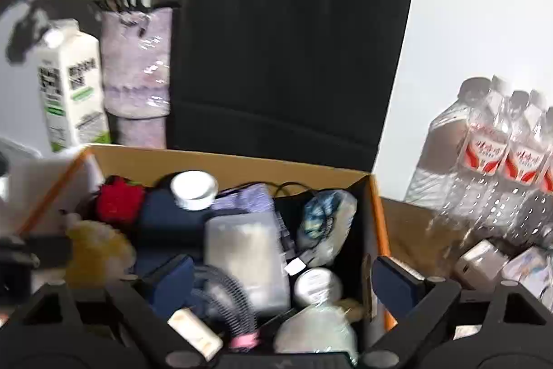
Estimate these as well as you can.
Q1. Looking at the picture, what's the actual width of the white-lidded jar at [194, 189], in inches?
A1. 2 in

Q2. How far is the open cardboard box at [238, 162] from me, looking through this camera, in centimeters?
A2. 34 cm

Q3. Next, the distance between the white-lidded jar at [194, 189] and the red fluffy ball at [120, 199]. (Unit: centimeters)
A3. 8 cm

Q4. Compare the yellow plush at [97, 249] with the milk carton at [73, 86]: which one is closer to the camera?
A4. The yellow plush

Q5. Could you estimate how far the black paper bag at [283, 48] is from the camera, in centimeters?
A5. 33 cm

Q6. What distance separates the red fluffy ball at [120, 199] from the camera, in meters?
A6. 0.31 m

